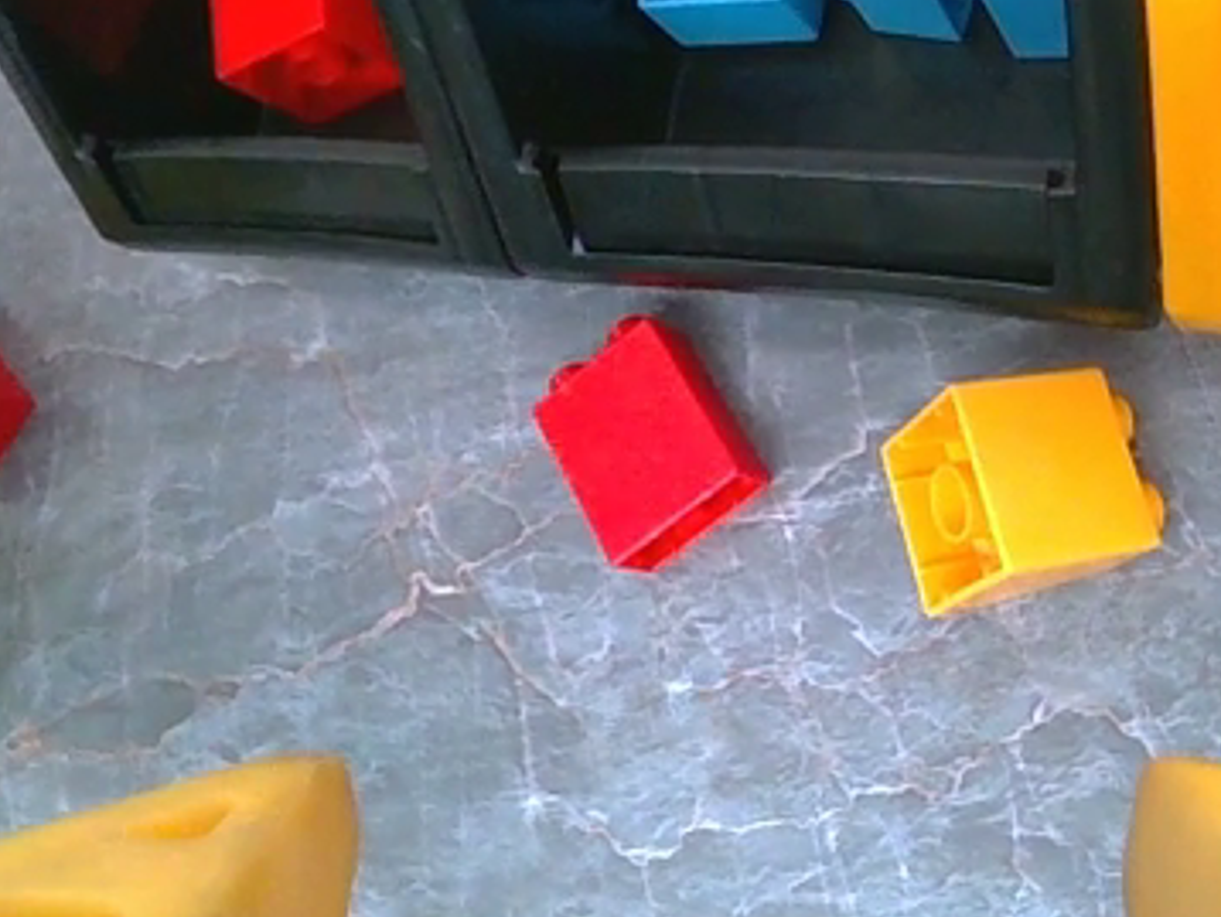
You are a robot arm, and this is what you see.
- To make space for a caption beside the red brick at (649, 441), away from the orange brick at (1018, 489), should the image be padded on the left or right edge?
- left
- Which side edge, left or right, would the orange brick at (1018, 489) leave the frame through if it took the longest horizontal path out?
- left
